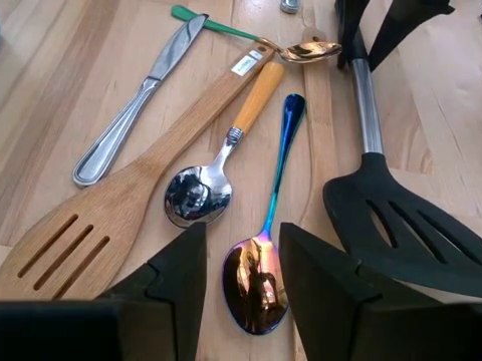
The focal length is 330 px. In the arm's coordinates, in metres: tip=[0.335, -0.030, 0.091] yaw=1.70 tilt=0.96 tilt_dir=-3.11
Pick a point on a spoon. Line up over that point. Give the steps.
Spoon: pixel (251, 275)
Going straight down, the gripper lands at: (210, 308)
Offset right in the image ≈ 0.020 m
Offset up in the image ≈ 0.014 m
Image right, in the arm's axes = (cos(yaw), sin(yaw)) = (cos(1.70), sin(1.70)) = (-0.129, 0.992)
Image up, in the arm's axes = (-sin(yaw), cos(yaw)) = (-0.992, -0.129)
Move = offset right × image right + offset up × image up = 0.020 × (-0.129, 0.992) + 0.014 × (-0.992, -0.129) = (-0.016, 0.018) m
New position = tip + move = (0.335, -0.030) + (-0.016, 0.018) = (0.319, -0.012) m
Length of the move = √((-0.016)² + 0.018²) = 0.024 m
Lined up already (within 0.02 m)? 0.024 ≥ 0.02, so no
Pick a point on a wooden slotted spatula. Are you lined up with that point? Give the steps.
Wooden slotted spatula: pixel (64, 261)
Going straight down, the gripper lands at: (210, 308)
Offset right in the image ≈ -0.084 m
Offset up in the image ≈ 0.020 m
Image right, in the arm's axes = (cos(yaw), sin(yaw)) = (cos(1.70), sin(1.70)) = (-0.129, 0.992)
Image up, in the arm's axes = (-sin(yaw), cos(yaw)) = (-0.992, -0.129)
Move = offset right × image right + offset up × image up = -0.084 × (-0.129, 0.992) + 0.020 × (-0.992, -0.129) = (-0.009, -0.086) m
New position = tip + move = (0.335, -0.030) + (-0.009, -0.086) = (0.326, -0.116) m
Length of the move = √((-0.009)² + (-0.086)²) = 0.086 m
Lined up (within 0.02 m)? 0.086 ≥ 0.02, so no
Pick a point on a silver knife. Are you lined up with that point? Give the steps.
Silver knife: pixel (97, 159)
Going straight down, the gripper lands at: (210, 308)
Offset right in the image ≈ -0.081 m
Offset up in the image ≈ 0.092 m
Image right, in the arm's axes = (cos(yaw), sin(yaw)) = (cos(1.70), sin(1.70)) = (-0.129, 0.992)
Image up, in the arm's axes = (-sin(yaw), cos(yaw)) = (-0.992, -0.129)
Move = offset right × image right + offset up × image up = -0.081 × (-0.129, 0.992) + 0.092 × (-0.992, -0.129) = (-0.081, -0.092) m
New position = tip + move = (0.335, -0.030) + (-0.081, -0.092) = (0.254, -0.122) m
Length of the move = √((-0.081)² + (-0.092)²) = 0.123 m
Lined up (within 0.02 m)? 0.123 ≥ 0.02, so no
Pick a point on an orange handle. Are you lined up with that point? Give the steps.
Orange handle: pixel (269, 76)
Going straight down, the gripper lands at: (210, 308)
Offset right in the image ≈ 0.047 m
Offset up in the image ≈ 0.192 m
Image right, in the arm's axes = (cos(yaw), sin(yaw)) = (cos(1.70), sin(1.70)) = (-0.129, 0.992)
Image up, in the arm's axes = (-sin(yaw), cos(yaw)) = (-0.992, -0.129)
Move = offset right × image right + offset up × image up = 0.047 × (-0.129, 0.992) + 0.192 × (-0.992, -0.129) = (-0.197, 0.022) m
New position = tip + move = (0.335, -0.030) + (-0.197, 0.022) = (0.138, -0.008) m
Length of the move = √((-0.197)² + 0.022²) = 0.198 m
Lined up (within 0.02 m)? 0.198 ≥ 0.02, so no
